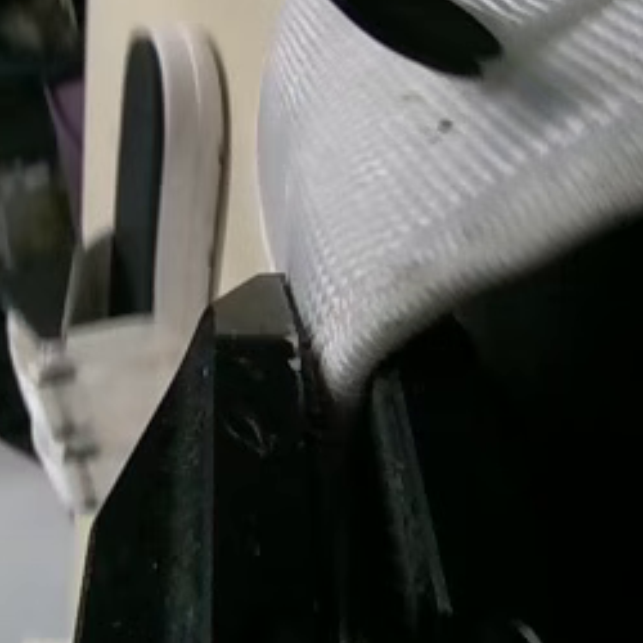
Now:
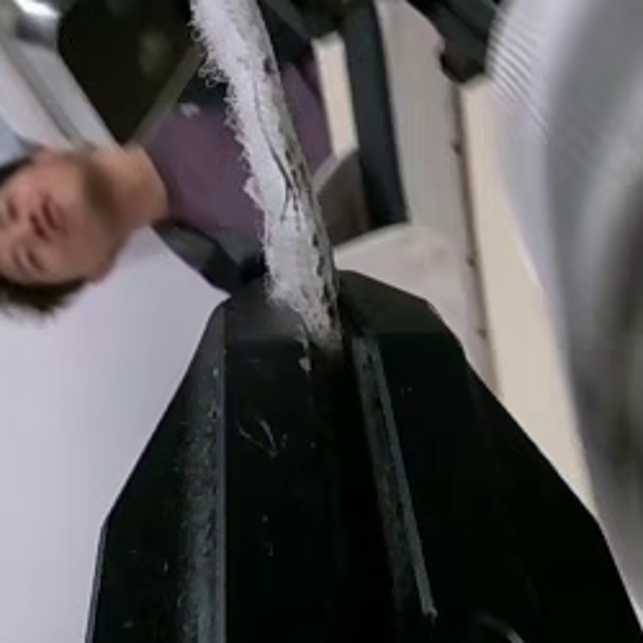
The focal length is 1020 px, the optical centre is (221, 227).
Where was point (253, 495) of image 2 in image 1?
on the gripper
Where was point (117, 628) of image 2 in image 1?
on the gripper
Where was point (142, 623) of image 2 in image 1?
on the gripper
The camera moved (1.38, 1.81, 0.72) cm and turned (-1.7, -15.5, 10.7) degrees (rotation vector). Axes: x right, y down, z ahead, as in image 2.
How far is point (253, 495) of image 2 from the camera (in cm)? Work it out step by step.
Match in image 1: it moves with the camera, so can't triangulate
Depth ≈ 6.3 cm
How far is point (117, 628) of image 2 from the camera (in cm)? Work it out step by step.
Match in image 1: it moves with the camera, so can't triangulate
Depth ≈ 5.8 cm
